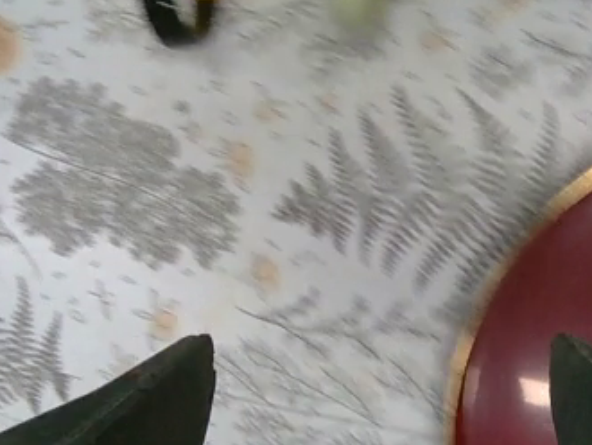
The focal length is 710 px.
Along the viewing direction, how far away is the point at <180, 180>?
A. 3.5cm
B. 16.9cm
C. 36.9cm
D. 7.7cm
C.

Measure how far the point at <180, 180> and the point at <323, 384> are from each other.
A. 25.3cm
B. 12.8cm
B.

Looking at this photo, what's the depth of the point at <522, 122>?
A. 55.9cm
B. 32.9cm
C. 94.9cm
B.

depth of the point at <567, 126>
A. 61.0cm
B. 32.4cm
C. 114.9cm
B.

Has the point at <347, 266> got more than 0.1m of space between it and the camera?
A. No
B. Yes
B.

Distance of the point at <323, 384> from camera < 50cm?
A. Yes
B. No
A.

